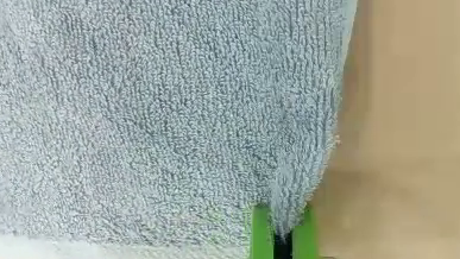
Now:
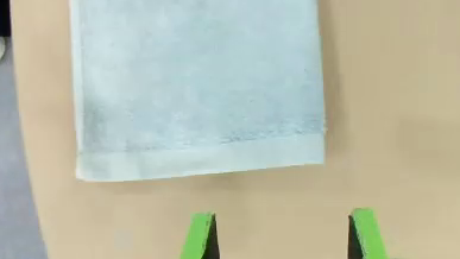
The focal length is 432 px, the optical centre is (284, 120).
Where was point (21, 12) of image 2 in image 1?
out of view
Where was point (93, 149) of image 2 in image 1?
out of view
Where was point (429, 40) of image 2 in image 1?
[48, 179]
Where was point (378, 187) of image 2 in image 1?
out of view
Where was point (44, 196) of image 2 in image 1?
out of view
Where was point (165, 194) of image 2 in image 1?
out of view
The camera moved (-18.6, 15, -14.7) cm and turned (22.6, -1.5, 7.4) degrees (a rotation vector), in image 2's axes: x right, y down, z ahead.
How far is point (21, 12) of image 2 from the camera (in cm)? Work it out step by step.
Same point in image 1: out of view, so can't triangulate
Depth ≈ 30.1 cm
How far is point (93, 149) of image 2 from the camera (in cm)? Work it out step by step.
Same point in image 1: out of view, so can't triangulate
Depth ≈ 30.0 cm
